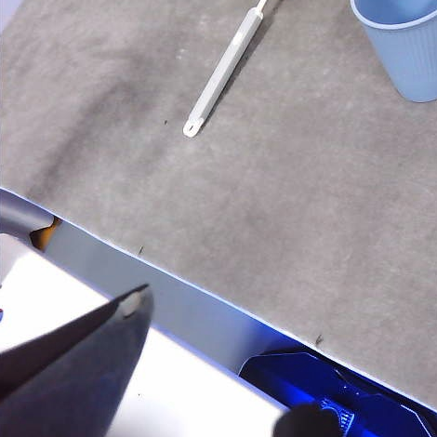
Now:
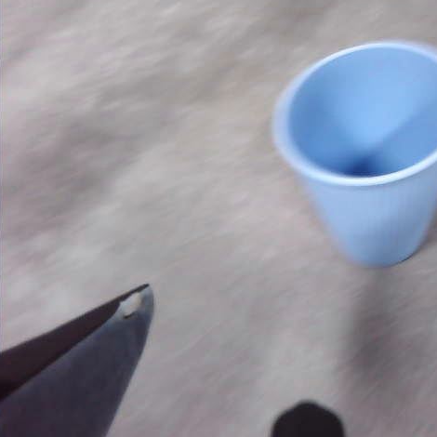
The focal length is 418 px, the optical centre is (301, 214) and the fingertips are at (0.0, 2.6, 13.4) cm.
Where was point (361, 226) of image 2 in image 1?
[410, 62]
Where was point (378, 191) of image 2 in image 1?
[417, 31]
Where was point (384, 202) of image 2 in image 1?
[422, 39]
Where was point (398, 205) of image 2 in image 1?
[431, 41]
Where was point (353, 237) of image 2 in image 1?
[406, 76]
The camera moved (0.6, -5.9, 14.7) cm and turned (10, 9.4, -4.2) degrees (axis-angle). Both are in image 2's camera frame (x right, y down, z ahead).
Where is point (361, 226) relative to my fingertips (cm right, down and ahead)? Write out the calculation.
Same point in image 1: (410, 62)
Lens distortion: small
With the camera's turn undone = (410, 62) rotated by (-10, -9.4, 4.2) degrees = (343, 149)
Parallax in y = 149 - 226 = -77 px
Pixels from centre = 149 - 214 = -65 px
Depth = (focal length × move down - pixels from centre × move ahead) / parallax = (418 × (-5.9) - (-65) × 14.7) / (-77) = (-2466.2 - (-955.5)) / (-77) = -1510.7 / (-77) = 19.6 cm
Right of the camera = (x - centre x) × depth / focal length = (361 - 301) × 19.6 / 418 = 2.8 cm
Down from the camera = (y - centre y) × depth / focal length = (226 - 214) × 19.6 / 418 = 0.6 cm
Offset = (right, down, depth) - fingertips = (2.8, 0.6, 19.6) - (0.0, 2.6, 13.4) = (2.8, -2.0, 6.2) cm
Between the fingers? no
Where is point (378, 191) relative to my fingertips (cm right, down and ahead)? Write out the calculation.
Same point in image 1: (417, 31)
Lens distortion: small
With the camera's turn undone = (417, 31) rotated by (-10, -9.4, 4.2) degrees = (351, 123)
Parallax in y = 123 - 191 = -68 px
Pixels from centre = 123 - 214 = -91 px
Depth = (focal length × move down - pixels from centre × move ahead) / parallax = (418 × (-5.9) - (-91) × 14.7) / (-68) = (-2466.2 - (-1337.7)) / (-68) = -1128.5 / (-68) = 16.6 cm
Right of the camera = (x - centre x) × depth / focal length = (378 - 301) × 16.6 / 418 = 3.1 cm
Down from the camera = (y - centre y) × depth / focal length = (191 - 214) × 16.6 / 418 = -0.9 cm
Offset = (right, down, depth) - fingertips = (3.1, -0.9, 16.6) - (0.0, 2.6, 13.4) = (3.1, -3.5, 3.2) cm
Between the fingers? no
